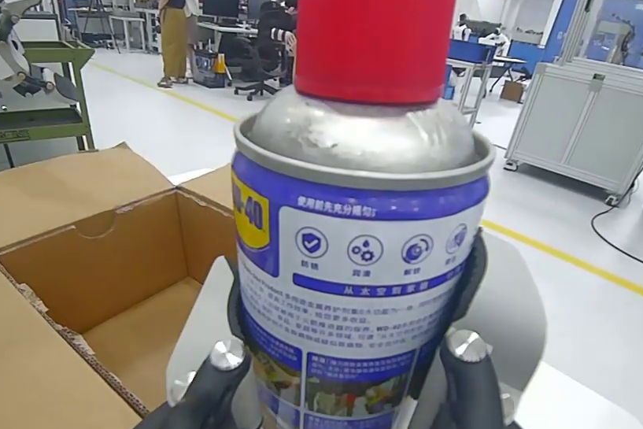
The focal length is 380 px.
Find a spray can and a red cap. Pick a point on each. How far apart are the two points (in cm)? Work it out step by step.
Spray can: pixel (360, 181), depth: about 7.0 cm
Red cap: pixel (377, 2), depth: about 6.9 cm
Difference in the image plane: about 3.4 cm
Depth difference = 7.0 - 6.9 = 0.1 cm
Straight-line distance = sqrt(difference in the image plane^2 + depth difference^2) = sqrt(3.4^2 + 0.1^2) = 3.4 cm
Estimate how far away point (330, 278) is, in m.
0.08
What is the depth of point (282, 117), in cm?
8.0
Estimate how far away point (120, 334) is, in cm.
49.1
